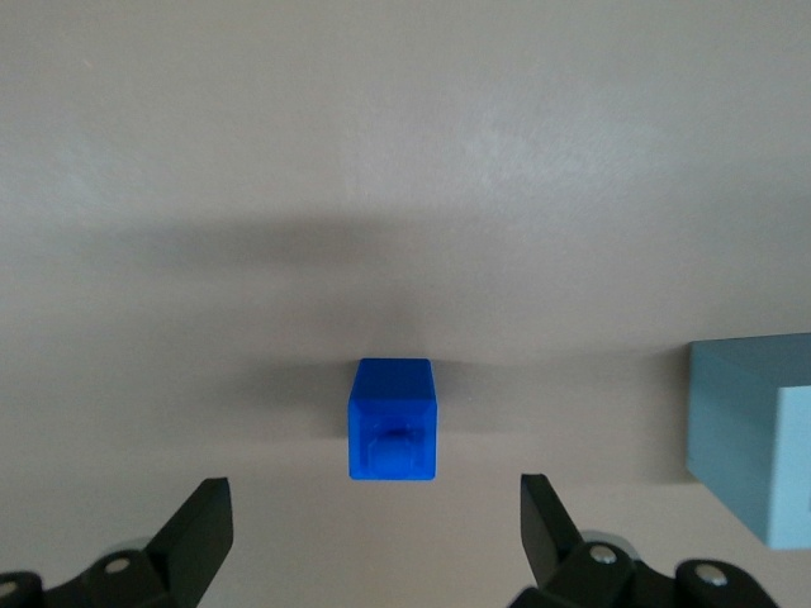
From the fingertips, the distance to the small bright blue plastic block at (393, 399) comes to 8.9 cm.
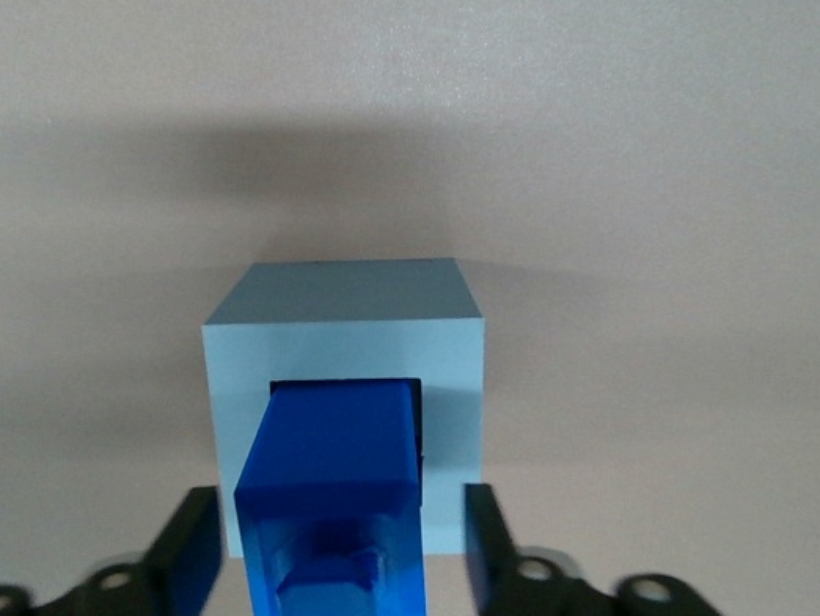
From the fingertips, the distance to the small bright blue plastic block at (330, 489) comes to 1.2 cm.
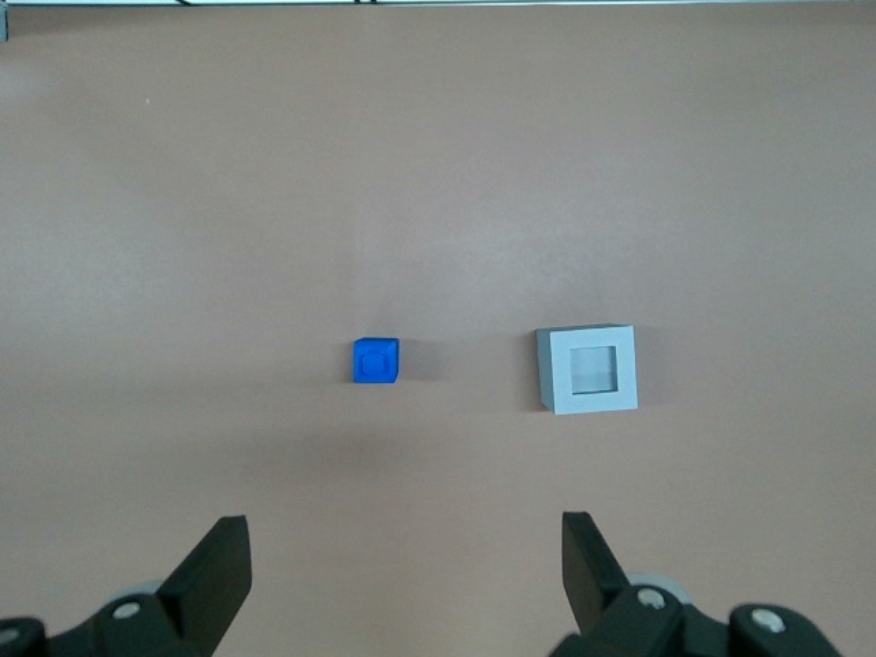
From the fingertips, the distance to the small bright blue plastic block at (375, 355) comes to 41.8 cm.
